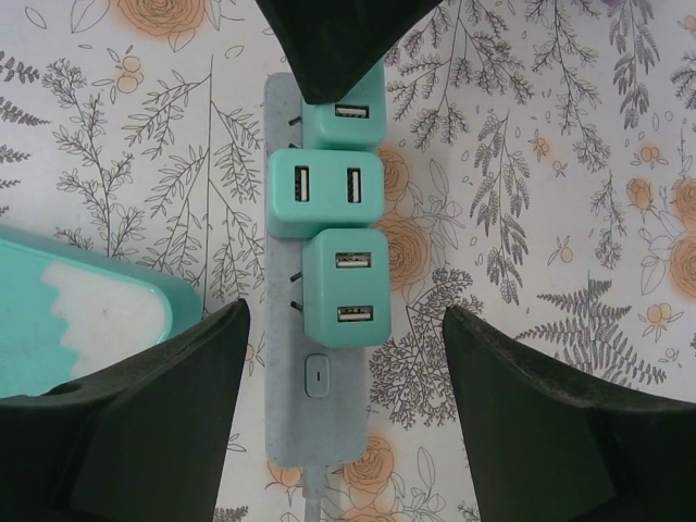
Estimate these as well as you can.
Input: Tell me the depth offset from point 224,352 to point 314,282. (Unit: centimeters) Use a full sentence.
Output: The range offset of point 314,282 beyond point 224,352 is 2.7 cm.
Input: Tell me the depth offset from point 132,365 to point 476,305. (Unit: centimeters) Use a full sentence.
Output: The range offset of point 476,305 beyond point 132,365 is 14.2 cm.
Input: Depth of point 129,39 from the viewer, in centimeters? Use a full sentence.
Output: The z-distance from the camera to point 129,39 is 20.9 cm.
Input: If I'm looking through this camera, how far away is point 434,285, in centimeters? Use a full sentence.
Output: Point 434,285 sits 22.7 cm from the camera.
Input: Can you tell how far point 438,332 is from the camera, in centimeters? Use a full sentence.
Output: The range from the camera to point 438,332 is 22.5 cm.
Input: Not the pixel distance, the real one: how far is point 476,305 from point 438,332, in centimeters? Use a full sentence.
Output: The actual distance between point 476,305 and point 438,332 is close to 2.6 cm.
